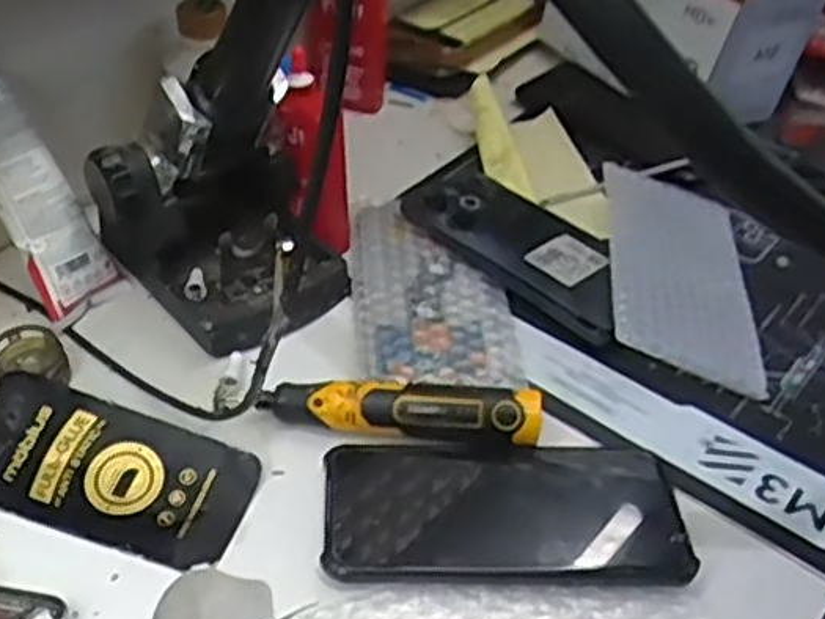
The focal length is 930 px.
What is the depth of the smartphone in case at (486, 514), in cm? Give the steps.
Endpoints: (325, 512), (681, 517)
Real span ≈ 16.5 cm
Apparent span = √((681 − 325)² + (517 − 512)²) = 356 px
Distance = focal length × real span / apparent span = 930 × 16.5 / 356 = 43.1 cm
